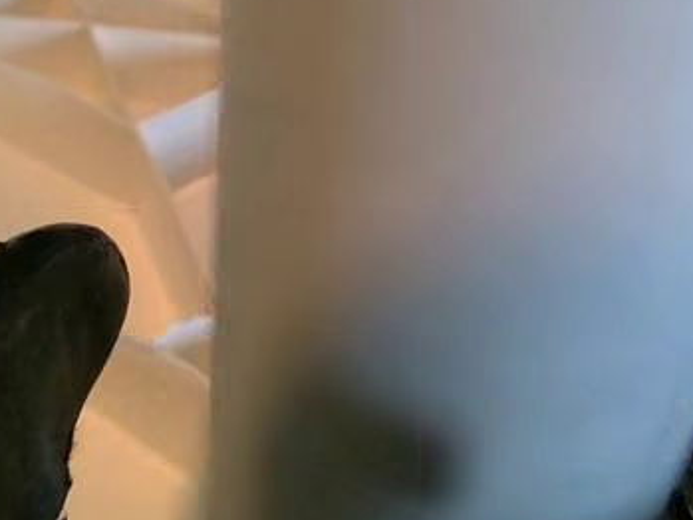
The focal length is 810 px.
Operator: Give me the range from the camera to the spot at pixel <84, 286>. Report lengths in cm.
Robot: 8.0
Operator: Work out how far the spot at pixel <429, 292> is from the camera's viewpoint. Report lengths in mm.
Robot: 54
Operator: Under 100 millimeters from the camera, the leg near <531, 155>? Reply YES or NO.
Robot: YES.
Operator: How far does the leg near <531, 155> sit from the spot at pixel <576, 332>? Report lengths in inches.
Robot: 0.5
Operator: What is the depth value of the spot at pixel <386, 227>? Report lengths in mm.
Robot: 53
